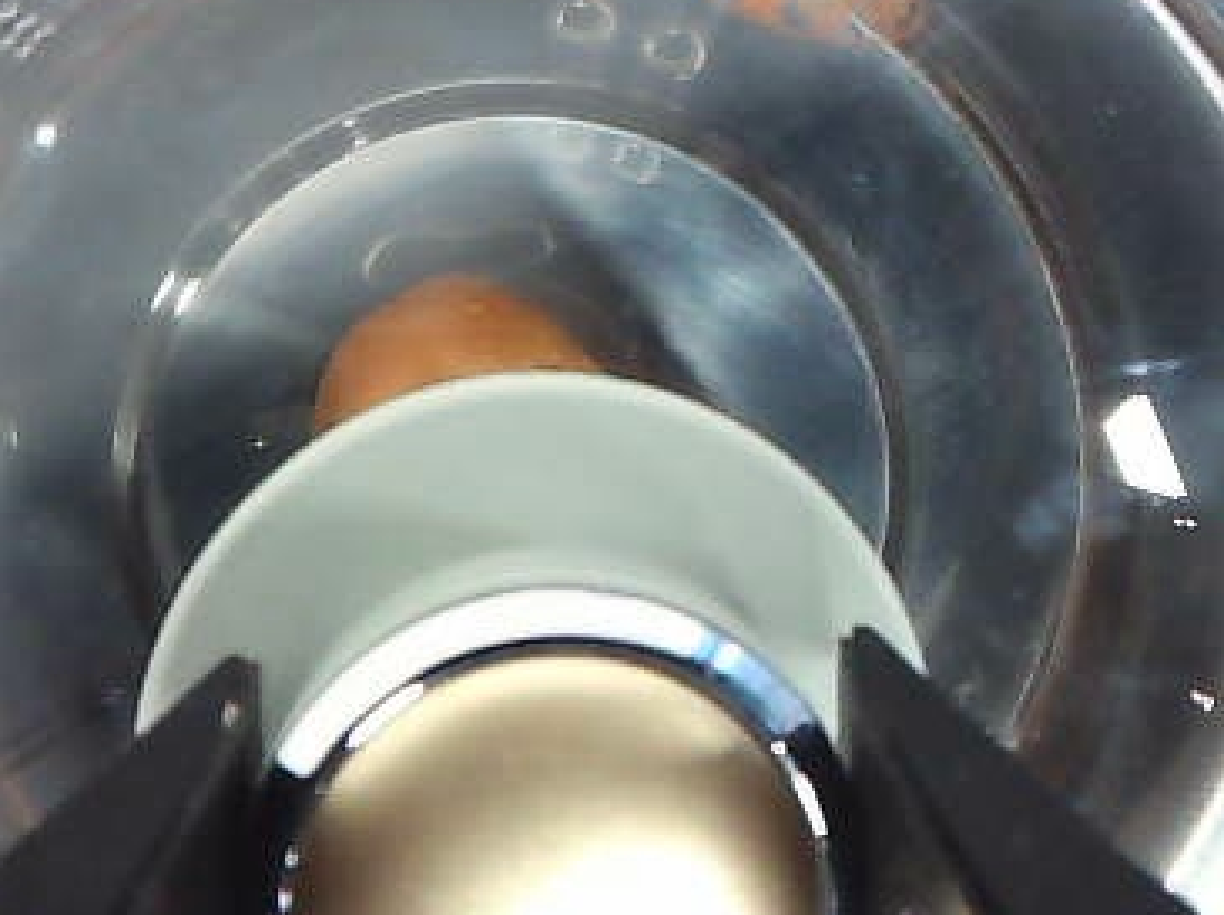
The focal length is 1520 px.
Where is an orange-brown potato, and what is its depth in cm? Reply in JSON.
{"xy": [451, 326], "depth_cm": 22.7}
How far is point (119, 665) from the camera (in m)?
0.254
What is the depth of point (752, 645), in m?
0.096
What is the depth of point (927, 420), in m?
0.256
